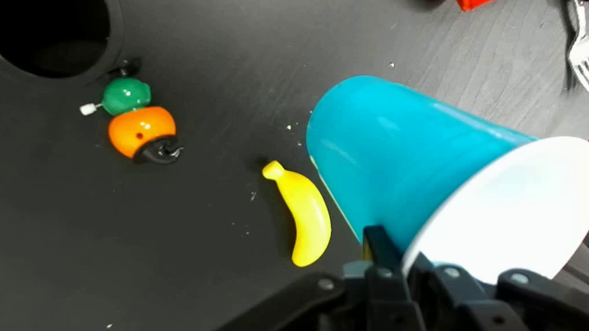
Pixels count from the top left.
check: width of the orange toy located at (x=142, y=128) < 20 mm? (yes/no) No.
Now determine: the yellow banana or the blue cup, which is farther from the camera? The yellow banana.
